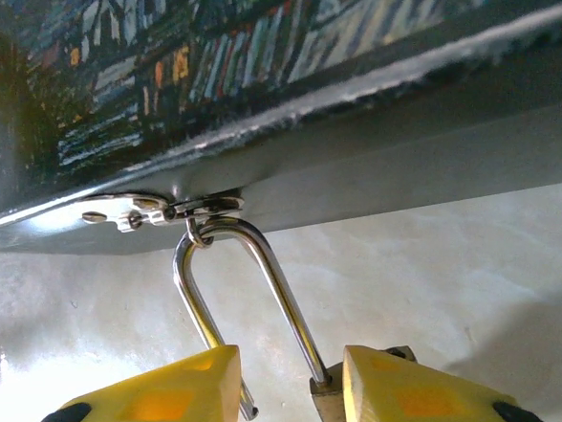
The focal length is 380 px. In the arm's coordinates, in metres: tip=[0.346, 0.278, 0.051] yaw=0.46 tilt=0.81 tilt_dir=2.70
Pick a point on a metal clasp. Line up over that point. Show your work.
Metal clasp: pixel (199, 236)
Going straight down, the gripper lands at: (324, 353)
Offset right in the image ~ -0.018 m
Offset up in the image ~ 0.031 m
Image right, in the arm's axes = (cos(yaw), sin(yaw)) = (cos(0.46), sin(0.46)) = (0.896, 0.444)
Image up, in the arm's axes = (-sin(yaw), cos(yaw)) = (-0.444, 0.896)
Move = offset right * image right + offset up * image up = -0.018 * (0.896, 0.444) + 0.031 * (-0.444, 0.896) = (-0.030, 0.020) m
Goal = tip + move = (0.346, 0.278) + (-0.030, 0.020) = (0.316, 0.298) m
Distance to move = sqrt((-0.030)**2 + 0.020**2) = 0.036 m
Already lined up (within 0.02 m)? 0.036 >= 0.02, so no
